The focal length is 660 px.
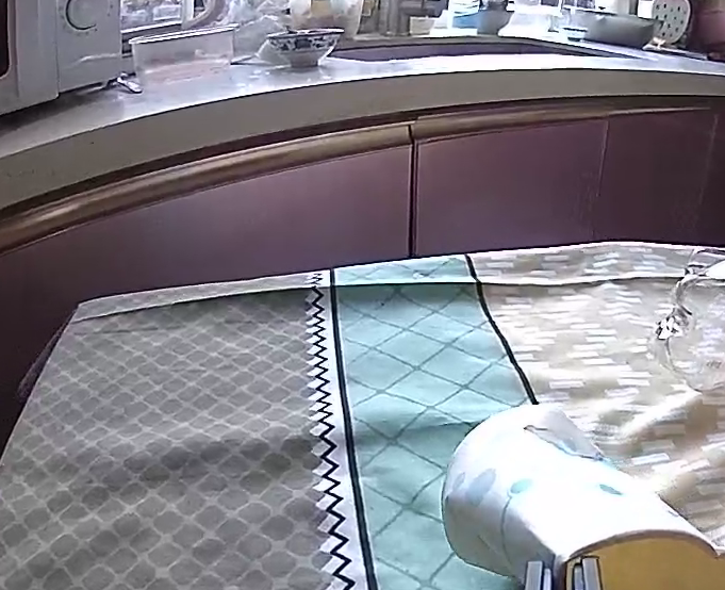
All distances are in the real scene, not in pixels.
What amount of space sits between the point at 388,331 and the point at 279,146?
327mm

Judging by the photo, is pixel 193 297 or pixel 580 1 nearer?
pixel 193 297

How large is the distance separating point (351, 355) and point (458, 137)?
468 mm

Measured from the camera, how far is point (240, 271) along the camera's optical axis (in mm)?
628

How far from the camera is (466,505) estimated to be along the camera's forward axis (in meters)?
0.166

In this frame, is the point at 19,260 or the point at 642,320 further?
the point at 19,260

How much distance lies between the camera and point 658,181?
993 mm

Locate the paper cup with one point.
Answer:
[549, 502]

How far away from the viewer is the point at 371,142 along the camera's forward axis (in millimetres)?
668

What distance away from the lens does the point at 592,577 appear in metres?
0.102

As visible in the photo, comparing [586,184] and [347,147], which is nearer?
[347,147]

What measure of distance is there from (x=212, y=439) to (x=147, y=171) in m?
0.352

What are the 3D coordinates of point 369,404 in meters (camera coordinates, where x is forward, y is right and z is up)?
(0.286, 0.003, -0.047)

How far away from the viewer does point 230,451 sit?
25.9 centimetres

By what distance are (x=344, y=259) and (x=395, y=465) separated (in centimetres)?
46.1

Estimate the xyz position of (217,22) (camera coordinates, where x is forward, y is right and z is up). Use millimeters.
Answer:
(1020, -266, 453)

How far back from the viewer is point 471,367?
12.22 inches

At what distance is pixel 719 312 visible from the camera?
0.756 feet
